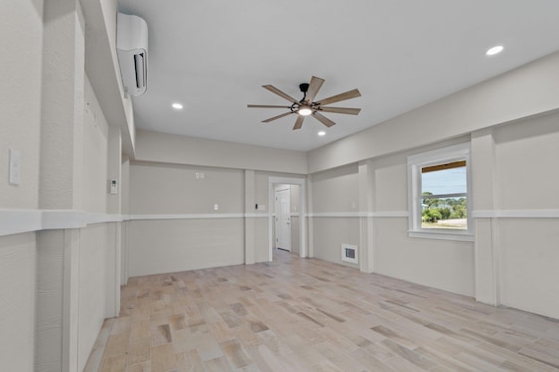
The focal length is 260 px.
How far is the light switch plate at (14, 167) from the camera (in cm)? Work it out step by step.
Edges: (14, 149), (14, 185)
Physical size ~ 11.2 cm
Apparent size = 185 - 149 = 36 px
Depth = focal length * physical size / apparent size = 260 * 11.2 / 36 = 80.9 cm
